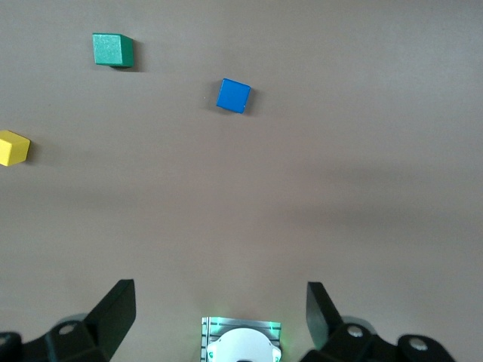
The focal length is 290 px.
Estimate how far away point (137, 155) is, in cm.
59.6
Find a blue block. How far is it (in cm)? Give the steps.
Location: (234, 92)
Edge pixels: (219, 91), (247, 100)
Apparent size = √((247 − 219)² + (100 − 91)²) = 29 px
Physical size ≈ 5.0 cm
Distance = focal length × physical size ÷ apparent size = 290 × 5.0 ÷ 29 = 50.0 cm
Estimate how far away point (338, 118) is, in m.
0.565
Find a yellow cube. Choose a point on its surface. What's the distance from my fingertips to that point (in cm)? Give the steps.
Where the fingertips would meet: at (224, 288), depth ≈ 16.4 cm
Yellow cube: at (13, 145), depth ≈ 54.9 cm
Ahead = object depth − fingertip depth = 54.9 − 16.4 = 38.5 cm
Right of the fingertips ≈ -42.5 cm
Down from the fingertips ≈ -13.0 cm
Distance = √(ahead² + right² + down²) = √(38.5² + (-42.5)² + (-13.0)²) = 58.8 cm
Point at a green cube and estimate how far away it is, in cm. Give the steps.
Location: (113, 48)
Edge pixels: (113, 34), (113, 65)
Apparent size = 65 − 34 = 31 px
Physical size ≈ 5.0 cm
Distance = focal length × physical size ÷ apparent size = 290 × 5.0 ÷ 31 = 46.8 cm
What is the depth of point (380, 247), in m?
0.647
